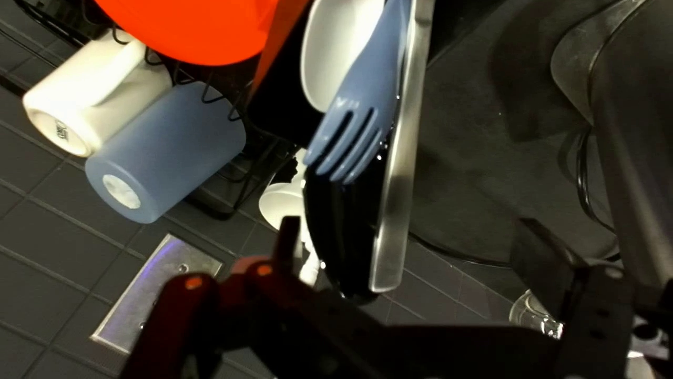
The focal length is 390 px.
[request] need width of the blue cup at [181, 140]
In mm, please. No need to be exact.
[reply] 79
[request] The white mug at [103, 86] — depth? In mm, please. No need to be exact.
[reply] 316
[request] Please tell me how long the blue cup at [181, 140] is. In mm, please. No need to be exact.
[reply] 137
